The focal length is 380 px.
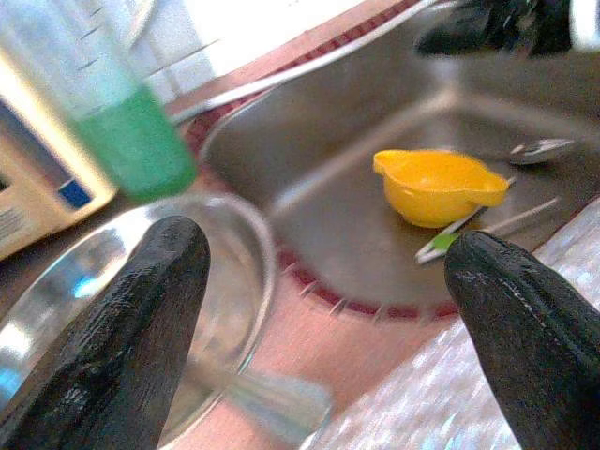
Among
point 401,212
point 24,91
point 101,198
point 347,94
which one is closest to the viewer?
point 24,91

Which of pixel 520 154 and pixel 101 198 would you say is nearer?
pixel 101 198

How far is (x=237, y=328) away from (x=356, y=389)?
2.87 inches

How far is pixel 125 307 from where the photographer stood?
64 millimetres

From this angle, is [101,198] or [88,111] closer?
[88,111]

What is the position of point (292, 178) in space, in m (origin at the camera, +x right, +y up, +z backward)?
(-0.012, 0.061, -0.474)

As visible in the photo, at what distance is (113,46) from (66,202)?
11.3 centimetres

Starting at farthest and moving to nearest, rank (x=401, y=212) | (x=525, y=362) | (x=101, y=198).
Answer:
(x=401, y=212), (x=101, y=198), (x=525, y=362)

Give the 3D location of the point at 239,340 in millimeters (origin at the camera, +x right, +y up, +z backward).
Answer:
(-33, -60, -199)

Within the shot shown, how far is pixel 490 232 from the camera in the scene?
1.273ft

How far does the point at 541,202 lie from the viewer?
1.308 feet

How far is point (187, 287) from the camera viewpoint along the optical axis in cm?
8.5

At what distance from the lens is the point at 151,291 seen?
6.9 cm

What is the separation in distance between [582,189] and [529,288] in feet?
1.351

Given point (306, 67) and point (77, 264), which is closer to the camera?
point (77, 264)

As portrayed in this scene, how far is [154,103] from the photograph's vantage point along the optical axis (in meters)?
0.277

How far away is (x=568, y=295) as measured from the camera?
68 mm

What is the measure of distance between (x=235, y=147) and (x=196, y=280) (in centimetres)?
34.1

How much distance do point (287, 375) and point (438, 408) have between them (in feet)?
0.236

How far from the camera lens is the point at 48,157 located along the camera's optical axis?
0.248 m

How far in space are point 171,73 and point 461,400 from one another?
43.8 centimetres

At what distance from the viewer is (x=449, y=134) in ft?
1.663

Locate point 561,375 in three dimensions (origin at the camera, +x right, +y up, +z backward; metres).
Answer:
(0.043, -0.024, -0.062)
